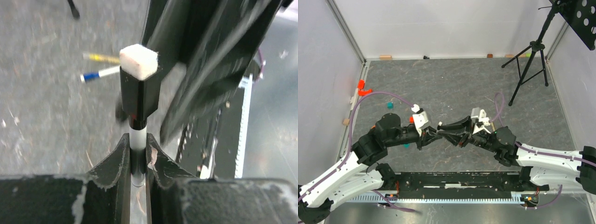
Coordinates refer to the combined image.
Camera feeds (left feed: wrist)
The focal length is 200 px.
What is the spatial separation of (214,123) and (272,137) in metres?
0.131

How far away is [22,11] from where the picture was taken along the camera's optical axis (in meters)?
0.526

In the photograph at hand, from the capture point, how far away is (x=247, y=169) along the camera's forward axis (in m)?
0.411

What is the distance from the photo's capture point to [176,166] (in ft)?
0.281

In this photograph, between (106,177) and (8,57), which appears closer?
(106,177)

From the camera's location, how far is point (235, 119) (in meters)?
0.456

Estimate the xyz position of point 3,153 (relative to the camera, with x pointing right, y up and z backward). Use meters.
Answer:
(-0.277, -0.078, -0.368)

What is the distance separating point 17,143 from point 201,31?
395 mm

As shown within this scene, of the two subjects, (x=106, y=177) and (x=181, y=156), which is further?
(x=181, y=156)

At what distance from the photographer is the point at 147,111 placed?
0.294 feet

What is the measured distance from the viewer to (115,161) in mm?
91

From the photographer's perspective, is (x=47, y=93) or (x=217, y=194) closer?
(x=217, y=194)

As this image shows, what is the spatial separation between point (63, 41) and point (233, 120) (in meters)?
0.451

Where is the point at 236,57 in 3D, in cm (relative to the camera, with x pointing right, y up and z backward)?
(5.5, 3.4, -13.0)

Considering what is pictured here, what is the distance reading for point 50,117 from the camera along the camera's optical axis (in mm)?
409

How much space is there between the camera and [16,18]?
512mm

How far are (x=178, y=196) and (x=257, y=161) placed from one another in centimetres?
45.3
